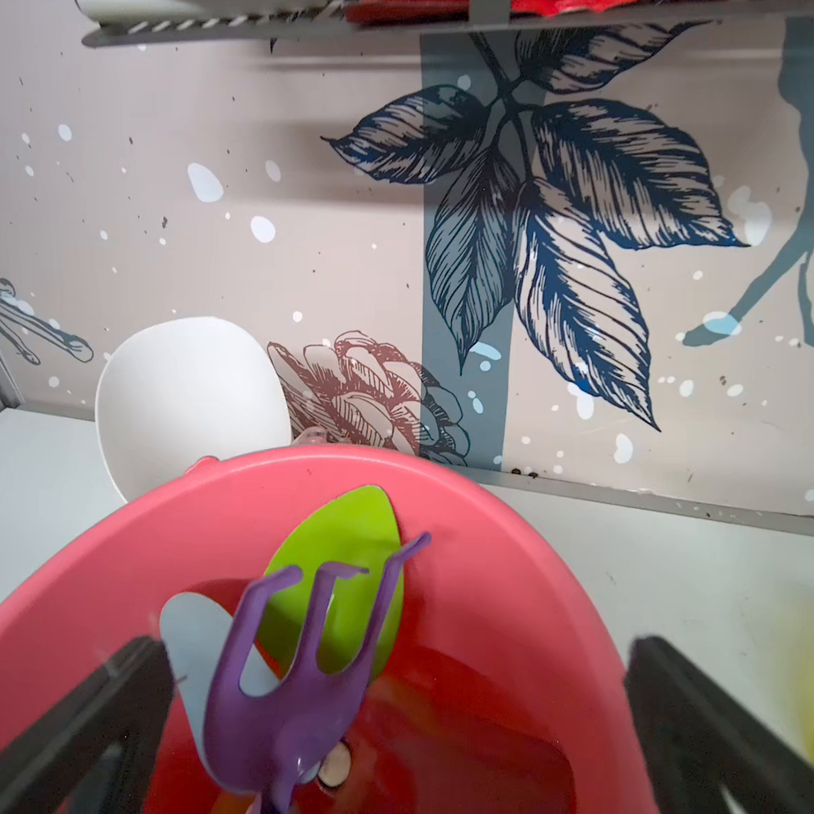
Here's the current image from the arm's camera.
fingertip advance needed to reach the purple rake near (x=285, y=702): 2 in
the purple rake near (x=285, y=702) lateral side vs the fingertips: Left
